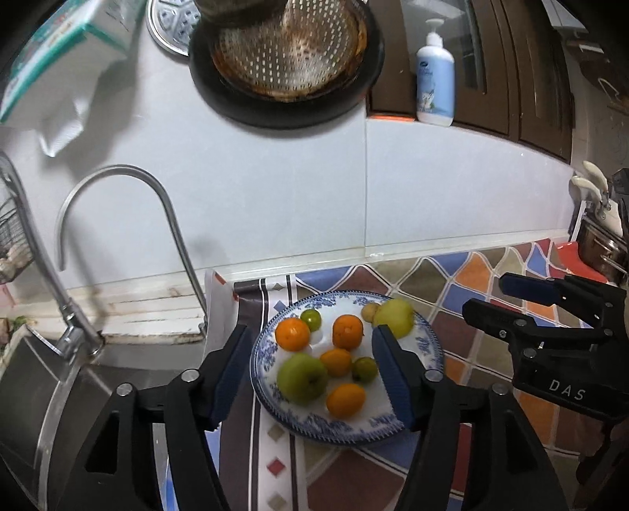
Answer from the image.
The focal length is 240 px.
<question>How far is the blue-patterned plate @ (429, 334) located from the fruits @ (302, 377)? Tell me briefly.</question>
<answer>About 167 mm, straight-line.</answer>
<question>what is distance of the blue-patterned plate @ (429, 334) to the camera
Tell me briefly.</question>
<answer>266 mm.</answer>
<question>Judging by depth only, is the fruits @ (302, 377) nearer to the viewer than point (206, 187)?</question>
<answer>yes</answer>
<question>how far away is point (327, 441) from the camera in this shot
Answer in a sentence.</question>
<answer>Point (327, 441) sits about 171 mm away.</answer>
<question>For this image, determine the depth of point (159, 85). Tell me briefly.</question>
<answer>Estimated at 192 mm.</answer>
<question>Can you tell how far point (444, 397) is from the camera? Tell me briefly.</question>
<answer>Maybe 61 mm.</answer>
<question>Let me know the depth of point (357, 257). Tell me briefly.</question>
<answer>Depth: 365 mm.</answer>
